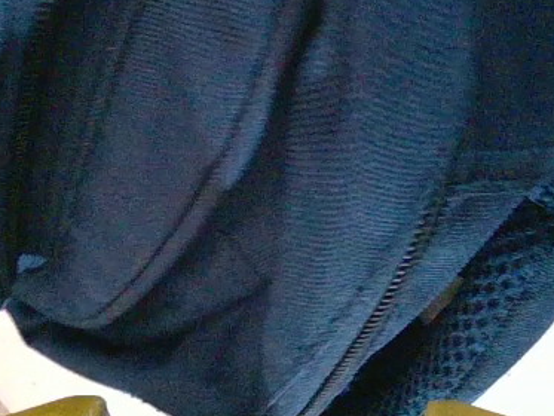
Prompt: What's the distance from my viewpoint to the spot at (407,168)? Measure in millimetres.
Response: That's 85 millimetres.

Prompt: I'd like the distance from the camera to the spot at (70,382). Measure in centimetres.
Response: Close to 46 centimetres.

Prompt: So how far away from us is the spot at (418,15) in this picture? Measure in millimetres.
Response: Looks like 75 millimetres.

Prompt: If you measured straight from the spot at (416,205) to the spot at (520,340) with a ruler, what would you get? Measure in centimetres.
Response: I'd say 5 centimetres.

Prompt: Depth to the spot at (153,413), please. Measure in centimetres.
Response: Looks like 39 centimetres.

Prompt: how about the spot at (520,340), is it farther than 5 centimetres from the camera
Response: Yep

